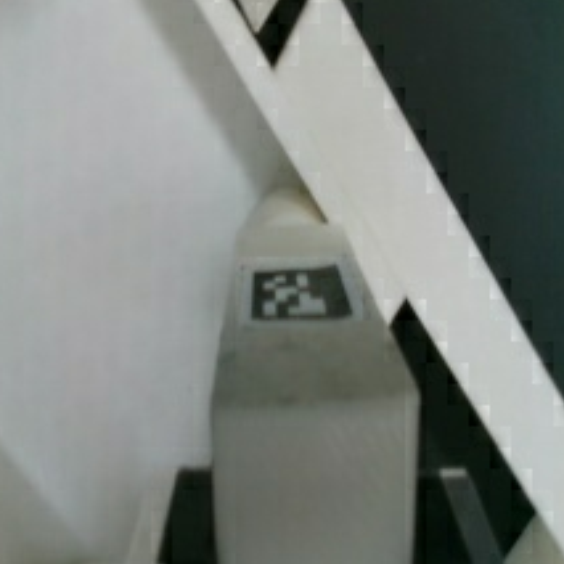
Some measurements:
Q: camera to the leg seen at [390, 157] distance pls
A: approximately 11.9cm
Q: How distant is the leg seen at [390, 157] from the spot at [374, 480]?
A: approximately 7.1cm
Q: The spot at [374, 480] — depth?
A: approximately 6.1cm
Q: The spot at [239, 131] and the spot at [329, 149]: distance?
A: approximately 3.7cm
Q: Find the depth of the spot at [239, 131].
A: approximately 14.2cm
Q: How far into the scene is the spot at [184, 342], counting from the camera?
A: approximately 15.5cm
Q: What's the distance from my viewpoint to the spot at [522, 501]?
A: approximately 17.5cm
